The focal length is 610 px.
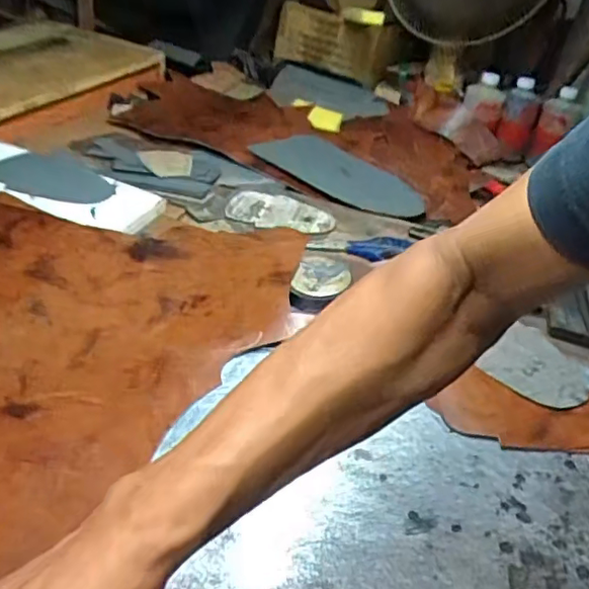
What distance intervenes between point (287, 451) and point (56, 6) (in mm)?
1353

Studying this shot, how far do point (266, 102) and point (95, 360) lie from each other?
831mm

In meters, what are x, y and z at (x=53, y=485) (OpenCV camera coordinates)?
(-0.172, 0.136, 0.432)

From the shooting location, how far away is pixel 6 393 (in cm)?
49.9

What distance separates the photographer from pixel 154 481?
300mm

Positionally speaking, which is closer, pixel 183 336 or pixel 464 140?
pixel 183 336

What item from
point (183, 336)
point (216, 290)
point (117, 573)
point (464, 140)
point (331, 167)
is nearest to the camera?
point (117, 573)

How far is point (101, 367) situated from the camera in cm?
54.5

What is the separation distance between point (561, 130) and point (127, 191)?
832mm

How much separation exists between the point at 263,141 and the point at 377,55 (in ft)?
1.638

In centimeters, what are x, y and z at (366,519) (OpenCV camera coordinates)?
(5.3, 16.4, 44.2)

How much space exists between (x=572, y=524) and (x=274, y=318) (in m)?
0.316

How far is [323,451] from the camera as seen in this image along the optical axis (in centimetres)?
33.0

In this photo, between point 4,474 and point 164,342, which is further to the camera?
point 164,342

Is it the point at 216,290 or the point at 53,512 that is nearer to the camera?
the point at 53,512

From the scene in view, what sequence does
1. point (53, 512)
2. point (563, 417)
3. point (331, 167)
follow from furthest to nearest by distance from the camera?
point (331, 167) → point (563, 417) → point (53, 512)

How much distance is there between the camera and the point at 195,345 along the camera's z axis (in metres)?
0.584

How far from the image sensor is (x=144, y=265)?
2.196 ft

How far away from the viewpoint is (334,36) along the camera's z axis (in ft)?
4.344

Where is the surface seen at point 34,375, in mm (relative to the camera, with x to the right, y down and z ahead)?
(-223, 70, 522)

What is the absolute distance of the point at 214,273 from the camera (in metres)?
0.672

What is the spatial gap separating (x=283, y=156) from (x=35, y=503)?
72.0 centimetres

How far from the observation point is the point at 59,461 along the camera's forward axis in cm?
45.0
